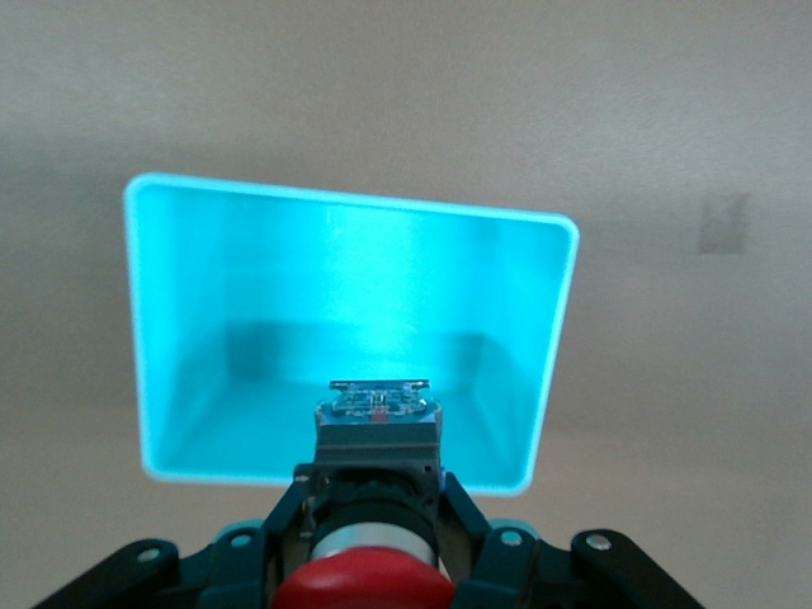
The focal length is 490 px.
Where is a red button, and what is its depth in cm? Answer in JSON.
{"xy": [367, 586], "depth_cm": 9.1}
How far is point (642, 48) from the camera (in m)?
0.210
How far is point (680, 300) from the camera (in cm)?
24.6
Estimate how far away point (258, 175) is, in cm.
21.5
